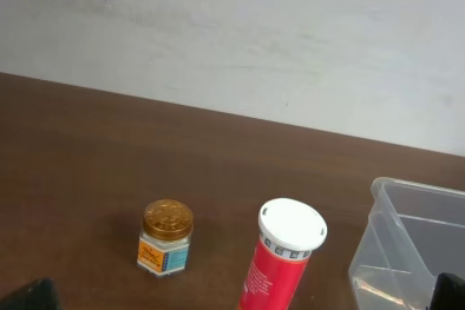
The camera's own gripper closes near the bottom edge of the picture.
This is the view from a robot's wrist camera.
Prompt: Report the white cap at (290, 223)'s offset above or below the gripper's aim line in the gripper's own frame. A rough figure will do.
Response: down by 3 centimetres

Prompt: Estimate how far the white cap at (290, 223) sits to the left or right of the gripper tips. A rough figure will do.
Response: right by 2 centimetres

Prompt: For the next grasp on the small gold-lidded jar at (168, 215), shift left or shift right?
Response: left

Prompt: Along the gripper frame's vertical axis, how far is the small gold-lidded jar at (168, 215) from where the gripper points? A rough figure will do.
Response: down by 10 centimetres

